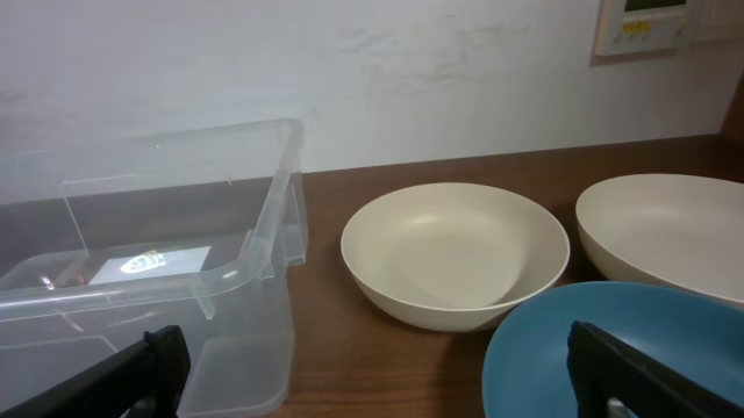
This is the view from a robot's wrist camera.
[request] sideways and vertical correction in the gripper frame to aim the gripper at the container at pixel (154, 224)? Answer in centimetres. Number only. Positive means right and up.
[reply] (-26.4, -13.8)
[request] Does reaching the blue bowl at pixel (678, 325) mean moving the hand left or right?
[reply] right
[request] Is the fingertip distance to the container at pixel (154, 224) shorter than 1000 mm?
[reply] Yes.
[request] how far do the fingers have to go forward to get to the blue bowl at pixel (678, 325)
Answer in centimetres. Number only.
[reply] 12.7
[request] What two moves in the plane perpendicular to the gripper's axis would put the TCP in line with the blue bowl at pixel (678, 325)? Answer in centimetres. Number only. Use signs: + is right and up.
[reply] (21.0, -10.7)
